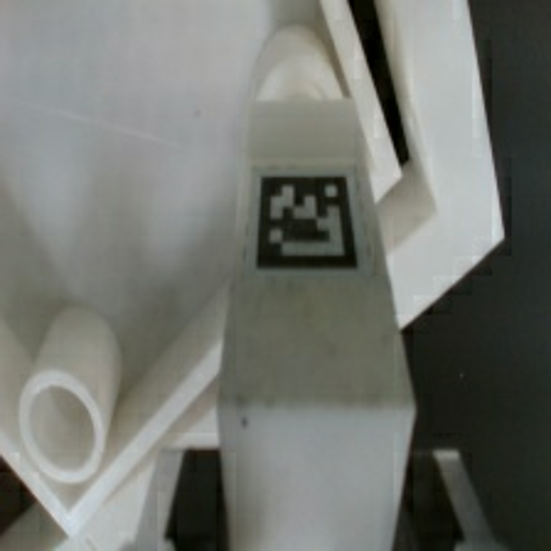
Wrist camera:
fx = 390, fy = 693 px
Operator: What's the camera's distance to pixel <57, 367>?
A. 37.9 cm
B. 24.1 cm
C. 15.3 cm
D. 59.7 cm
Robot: C
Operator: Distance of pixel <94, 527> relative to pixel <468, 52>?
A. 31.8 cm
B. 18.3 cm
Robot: B
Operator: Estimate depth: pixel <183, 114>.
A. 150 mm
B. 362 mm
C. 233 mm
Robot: A
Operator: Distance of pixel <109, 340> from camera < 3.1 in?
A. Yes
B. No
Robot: B
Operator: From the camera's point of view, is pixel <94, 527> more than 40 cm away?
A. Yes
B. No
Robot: B
